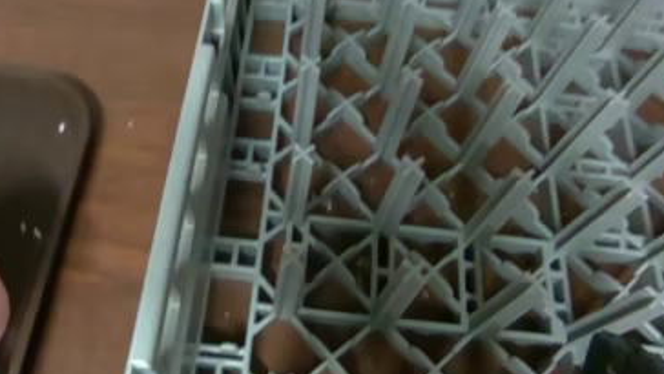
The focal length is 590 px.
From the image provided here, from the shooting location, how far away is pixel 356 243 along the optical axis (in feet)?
1.144

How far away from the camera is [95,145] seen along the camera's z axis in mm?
371

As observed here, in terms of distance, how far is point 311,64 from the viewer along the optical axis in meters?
0.303

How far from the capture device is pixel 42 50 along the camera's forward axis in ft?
1.312

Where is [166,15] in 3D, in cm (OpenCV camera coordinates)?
(-12.3, -12.7, 42.7)

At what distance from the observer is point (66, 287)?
327mm

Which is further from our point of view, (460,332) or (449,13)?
(449,13)

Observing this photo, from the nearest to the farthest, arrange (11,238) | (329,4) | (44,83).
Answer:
(11,238) < (44,83) < (329,4)

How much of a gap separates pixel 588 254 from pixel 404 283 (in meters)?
0.143

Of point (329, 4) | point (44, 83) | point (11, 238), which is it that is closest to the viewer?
point (11, 238)

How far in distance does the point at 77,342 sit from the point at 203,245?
0.092 m

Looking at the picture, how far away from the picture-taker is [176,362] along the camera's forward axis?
262 mm

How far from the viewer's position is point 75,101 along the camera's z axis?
376mm

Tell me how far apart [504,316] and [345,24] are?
237 mm

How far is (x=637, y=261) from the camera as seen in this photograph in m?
0.356

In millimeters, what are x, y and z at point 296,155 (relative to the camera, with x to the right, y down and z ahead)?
(-17, -15, 280)

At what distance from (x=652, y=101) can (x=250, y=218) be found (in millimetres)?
286

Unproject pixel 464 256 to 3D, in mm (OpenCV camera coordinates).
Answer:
(75, 40, 349)

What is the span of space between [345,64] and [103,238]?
198mm

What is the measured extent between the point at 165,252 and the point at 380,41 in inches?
9.81

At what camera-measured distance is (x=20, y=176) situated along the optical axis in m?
0.352

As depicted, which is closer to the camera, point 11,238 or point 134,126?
point 11,238

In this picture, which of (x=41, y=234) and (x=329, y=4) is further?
(x=329, y=4)
